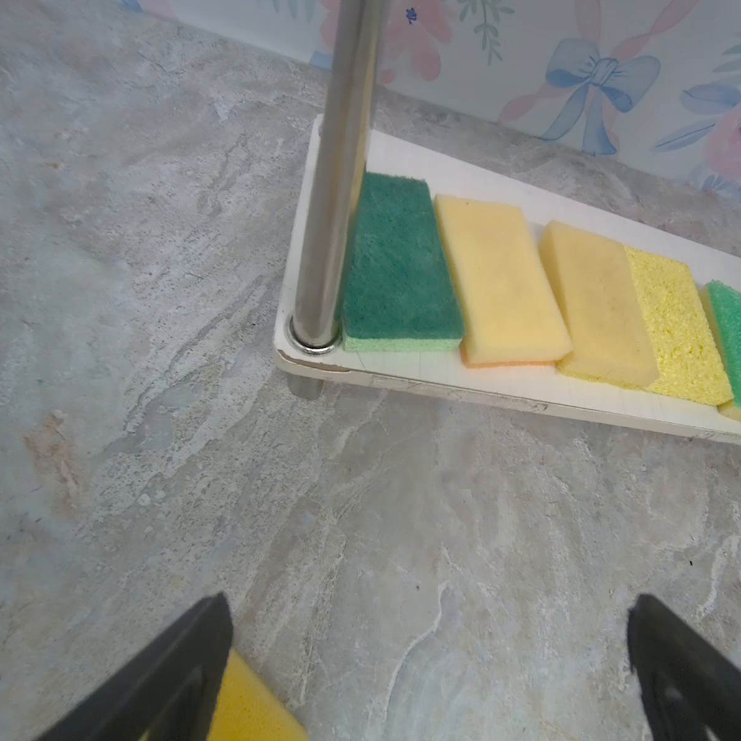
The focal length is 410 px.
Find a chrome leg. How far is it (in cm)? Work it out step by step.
Pixel: (343, 161)
Opposite edges: (317, 171), (363, 178)
Span in the image = √((363 − 317)² + (178 − 171)²) = 47 px
Physical span ≈ 1.5 cm
Depth = focal length × physical span / span in the image = 410 × 1.5 / 47 = 13.1 cm
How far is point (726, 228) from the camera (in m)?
0.612
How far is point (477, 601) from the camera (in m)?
0.264
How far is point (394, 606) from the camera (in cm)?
24.6
